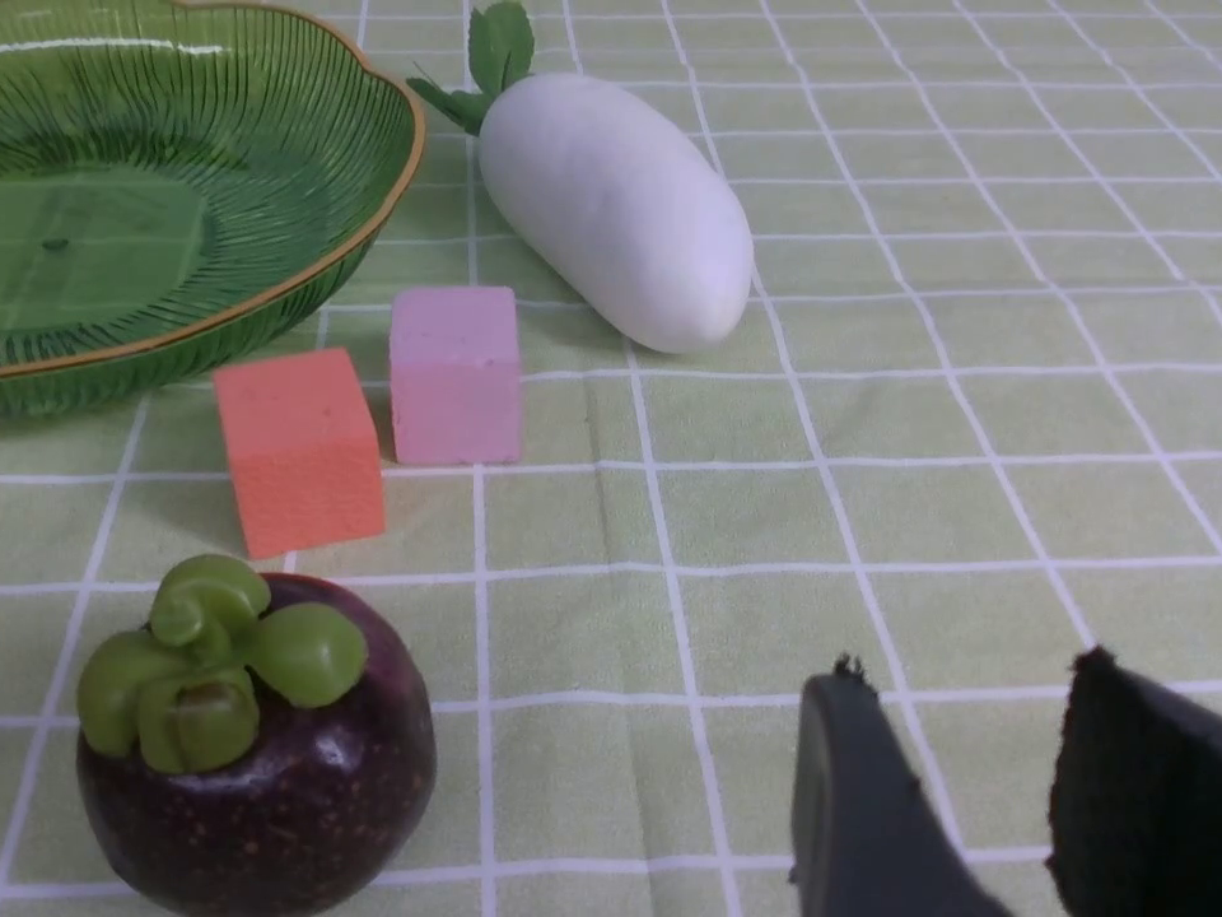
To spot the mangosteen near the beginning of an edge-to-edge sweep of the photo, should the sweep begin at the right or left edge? Left.
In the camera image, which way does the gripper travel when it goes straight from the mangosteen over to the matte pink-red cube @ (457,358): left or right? Right.
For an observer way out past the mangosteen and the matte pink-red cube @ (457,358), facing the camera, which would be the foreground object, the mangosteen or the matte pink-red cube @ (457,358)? The matte pink-red cube.
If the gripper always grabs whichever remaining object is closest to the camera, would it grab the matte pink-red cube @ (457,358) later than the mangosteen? Yes.
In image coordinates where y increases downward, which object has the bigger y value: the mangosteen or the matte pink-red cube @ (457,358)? The mangosteen.
